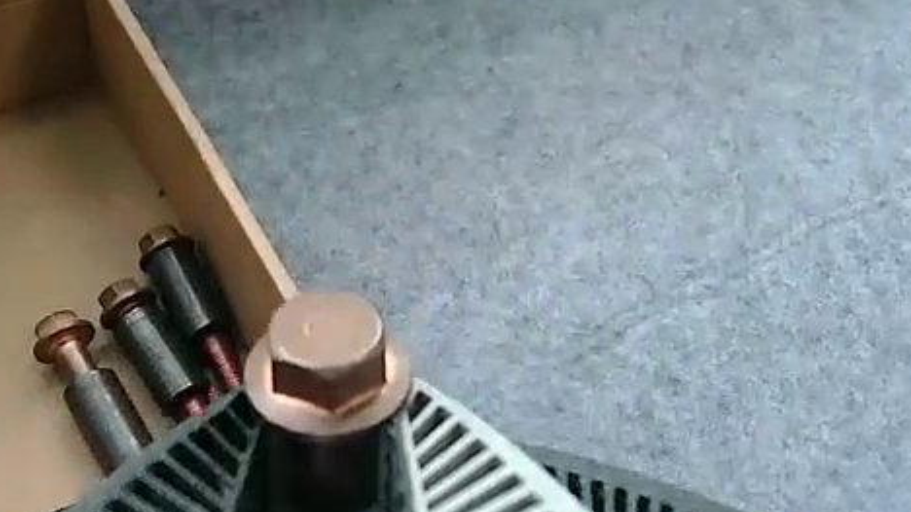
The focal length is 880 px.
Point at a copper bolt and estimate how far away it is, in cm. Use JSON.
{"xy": [65, 337], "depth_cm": 28.2}
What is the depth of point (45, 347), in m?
0.28
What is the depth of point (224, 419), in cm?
11.5
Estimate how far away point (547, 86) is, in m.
0.35
